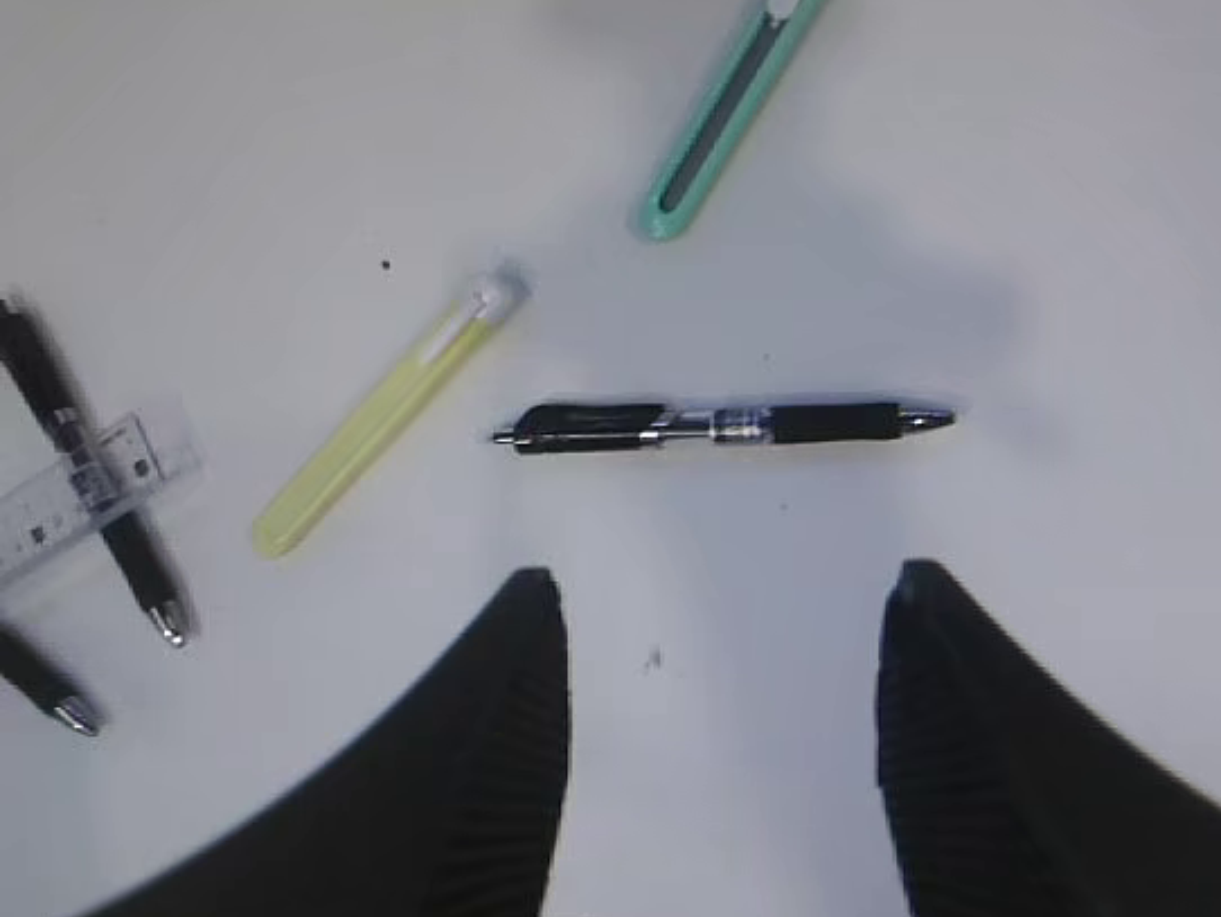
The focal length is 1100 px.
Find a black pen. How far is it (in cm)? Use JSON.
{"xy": [722, 424], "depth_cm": 33.5}
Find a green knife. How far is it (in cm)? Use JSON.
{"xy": [755, 57], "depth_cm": 33.9}
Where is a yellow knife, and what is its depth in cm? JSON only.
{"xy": [375, 424], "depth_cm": 36.5}
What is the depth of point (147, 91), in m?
0.405
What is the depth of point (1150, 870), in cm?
6.6
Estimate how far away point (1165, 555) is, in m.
0.311
